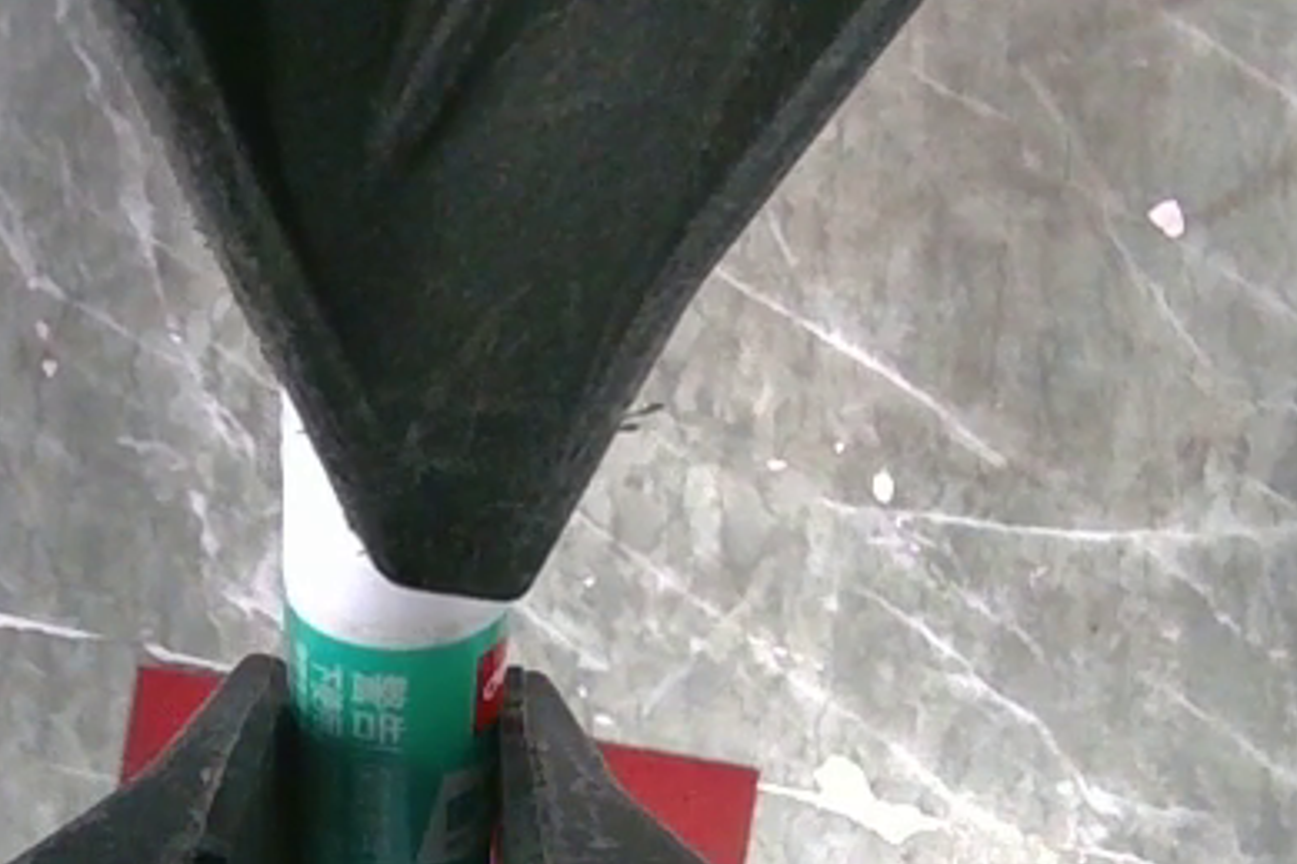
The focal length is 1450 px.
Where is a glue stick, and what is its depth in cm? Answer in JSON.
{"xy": [395, 652], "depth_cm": 11.8}
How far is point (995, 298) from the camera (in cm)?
38.7
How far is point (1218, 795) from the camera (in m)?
0.374
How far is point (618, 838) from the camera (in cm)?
9.6
